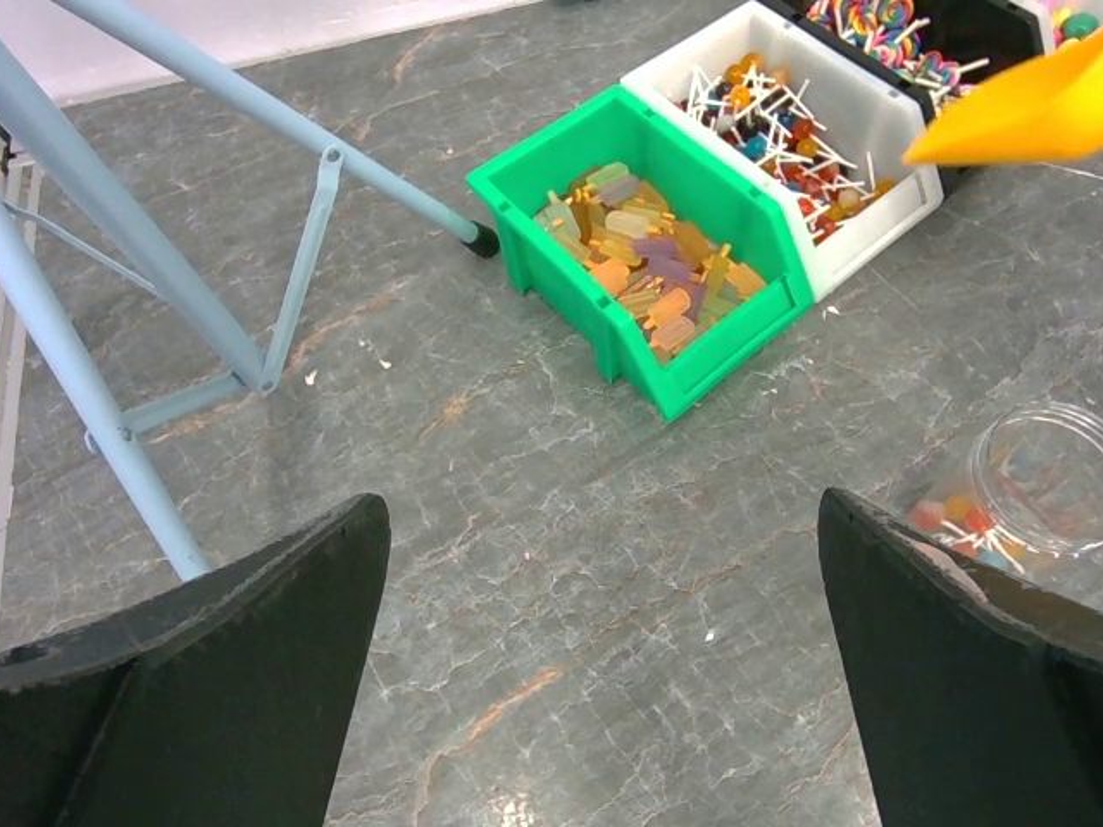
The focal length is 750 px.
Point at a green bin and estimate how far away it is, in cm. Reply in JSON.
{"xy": [610, 130], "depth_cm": 47.2}
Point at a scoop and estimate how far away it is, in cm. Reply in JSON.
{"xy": [1057, 107], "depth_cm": 31.5}
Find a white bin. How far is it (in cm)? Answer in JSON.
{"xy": [869, 116], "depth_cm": 47.0}
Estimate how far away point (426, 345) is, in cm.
47.6
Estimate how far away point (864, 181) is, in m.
0.503
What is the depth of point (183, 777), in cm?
7.6
